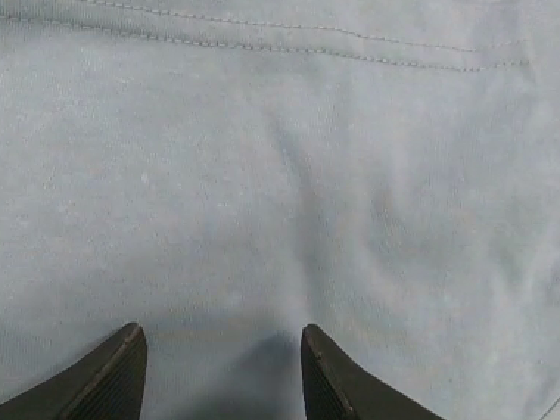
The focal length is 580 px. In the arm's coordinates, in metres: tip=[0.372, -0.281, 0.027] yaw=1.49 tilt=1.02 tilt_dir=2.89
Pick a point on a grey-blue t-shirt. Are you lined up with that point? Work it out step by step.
Grey-blue t-shirt: at (211, 171)
Spot straight below the gripper: (215, 339)
Gap right in the picture ≈ -0.001 m
Gap up in the picture ≈ 0.046 m
Picture right, in the arm's axes = (cos(yaw), sin(yaw)) = (cos(1.49), sin(1.49)) = (0.081, 0.997)
Picture up, in the arm's axes = (-sin(yaw), cos(yaw)) = (-0.997, 0.081)
Move = gap right * picture right + gap up * picture up = -0.001 * (0.081, 0.997) + 0.046 * (-0.997, 0.081) = (-0.046, 0.003) m
New position = tip + move = (0.372, -0.281) + (-0.046, 0.003) = (0.326, -0.278) m
Length of the move = sqrt((-0.046)^2 + 0.003^2) = 0.046 m
Lined up (within 0.02 m)? 0.046 >= 0.02, so no
